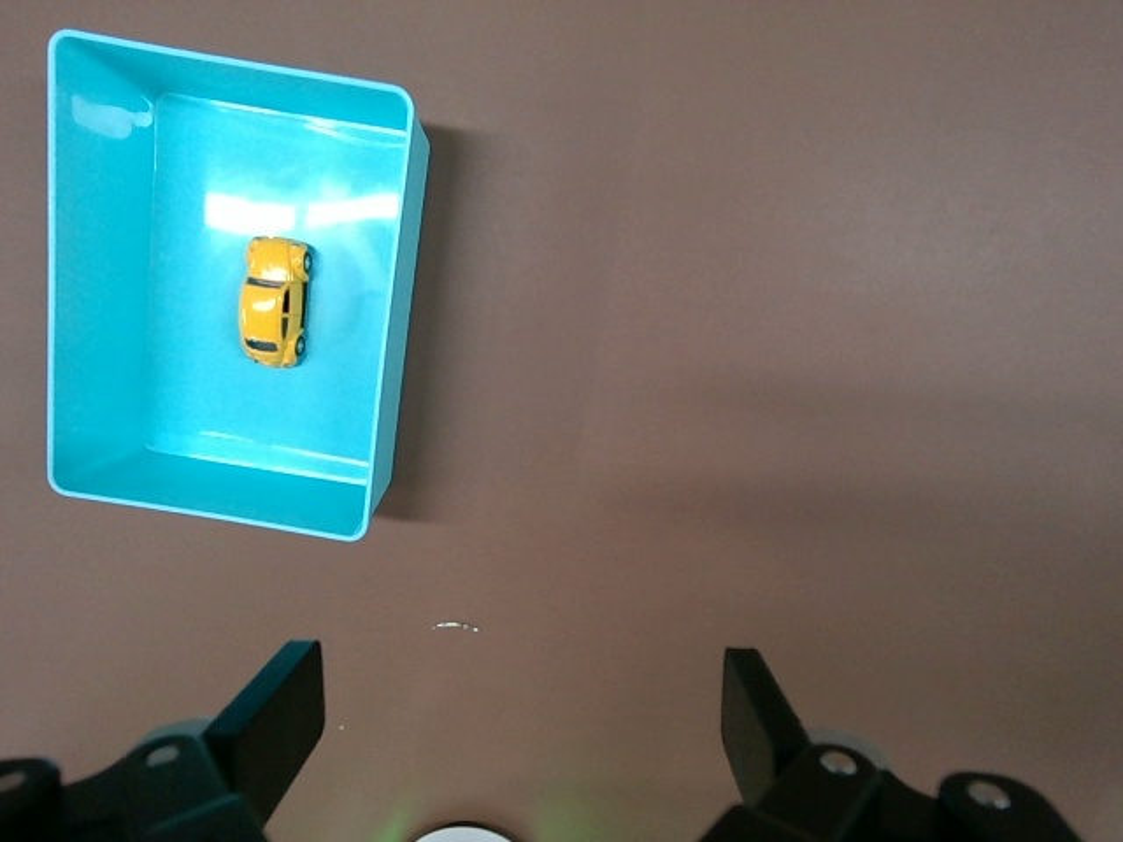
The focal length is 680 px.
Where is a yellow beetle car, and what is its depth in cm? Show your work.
Location: (274, 290)
Opposite edges: (269, 366), (280, 237)
Size in pixels = sqrt((280 - 269)**2 + (366 - 237)**2) = 129 px
Actual size ~ 10.4 cm
Depth = focal length * actual size / size in pixels = 680 * 10.4 / 129 = 54.8 cm
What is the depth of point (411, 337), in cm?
57.7
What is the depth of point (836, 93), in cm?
53.2
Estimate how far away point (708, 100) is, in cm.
53.4
